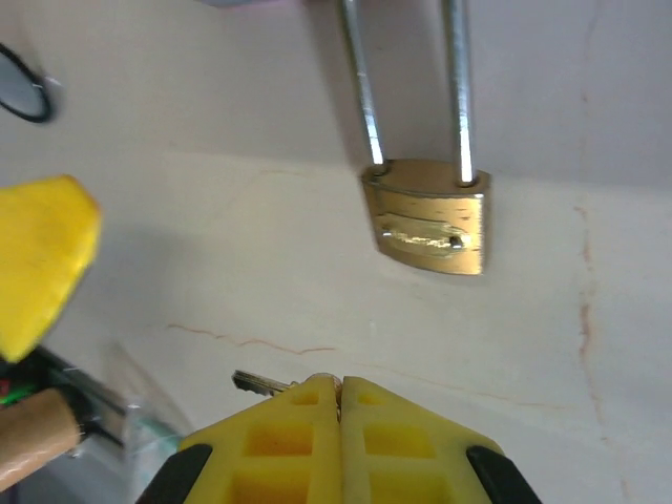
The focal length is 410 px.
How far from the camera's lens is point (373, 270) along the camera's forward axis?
12.9 cm

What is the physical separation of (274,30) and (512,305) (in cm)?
10.7

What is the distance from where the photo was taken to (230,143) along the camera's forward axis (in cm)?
14.8

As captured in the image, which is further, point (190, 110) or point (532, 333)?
point (190, 110)

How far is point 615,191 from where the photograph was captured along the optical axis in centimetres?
9.0

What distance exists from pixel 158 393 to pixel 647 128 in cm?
23.2

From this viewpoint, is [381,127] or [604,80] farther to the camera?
[381,127]

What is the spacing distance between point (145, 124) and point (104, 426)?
0.210 metres

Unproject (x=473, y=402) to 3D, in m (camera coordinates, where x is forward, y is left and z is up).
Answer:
(0.121, -0.041, -0.045)

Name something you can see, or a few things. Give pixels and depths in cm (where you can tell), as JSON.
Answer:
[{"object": "dark ring", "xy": [21, 89]}, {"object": "padlock", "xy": [431, 226], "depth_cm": 9.5}]

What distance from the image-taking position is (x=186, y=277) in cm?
18.1

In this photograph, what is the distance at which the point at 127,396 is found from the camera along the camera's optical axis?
240 millimetres

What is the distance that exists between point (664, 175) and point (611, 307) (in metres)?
0.031

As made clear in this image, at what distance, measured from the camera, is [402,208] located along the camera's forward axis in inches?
3.81

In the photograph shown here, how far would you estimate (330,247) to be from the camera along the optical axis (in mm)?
135

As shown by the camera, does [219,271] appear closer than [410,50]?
No

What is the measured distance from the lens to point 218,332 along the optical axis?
7.01 inches

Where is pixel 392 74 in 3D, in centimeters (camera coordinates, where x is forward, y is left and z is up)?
(11.0, -1.6, 4.8)
